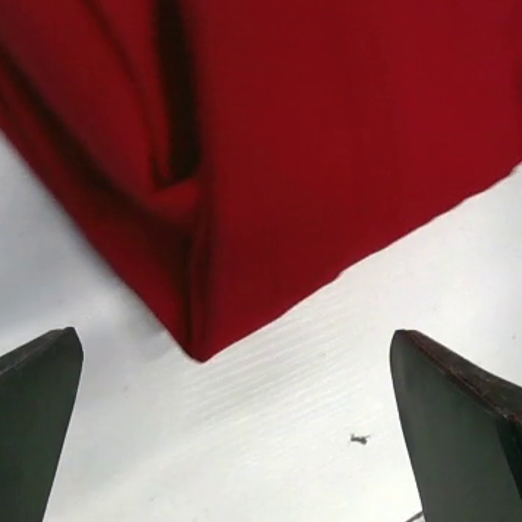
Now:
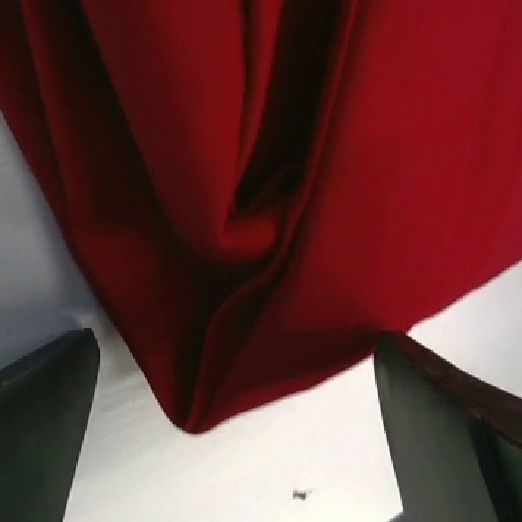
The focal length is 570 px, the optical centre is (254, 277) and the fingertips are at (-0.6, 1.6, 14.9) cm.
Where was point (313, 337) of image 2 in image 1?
[275, 267]
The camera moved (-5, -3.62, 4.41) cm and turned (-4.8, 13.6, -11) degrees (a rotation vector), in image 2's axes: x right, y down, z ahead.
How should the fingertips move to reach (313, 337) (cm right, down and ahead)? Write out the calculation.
Same point in image 1: (275, 267)
Lens distortion: small
Corrected for the turn = (275, 267) rotated by (4.8, -13.6, 11) degrees = (145, 210)
Parallax in x = 145 - 313 = -168 px
Pixels from centre = 145 - 254 = -109 px
Depth = (focal length * move right - pixels from centre * move ahead) / parallax = (570 * (-5) - (-109) * 4.41) / (-168) = (-2850 - (-480.69)) / (-168) = -2369.31 / (-168) = 14.1 cm
Right of the camera = (x - centre x) * depth / focal length = (313 - 254) * 14.1 / 570 = 1.5 cm
Down from the camera = (y - centre y) * depth / focal length = (337 - 277) * 14.1 / 570 = 1.5 cm
From the fingertips = (right, down, depth) - fingertips = (1.5, 1.5, 14.1) - (-0.6, 1.6, 14.9) = (2.1, -0.1, -0.8) cm
Between the fingers? maybe
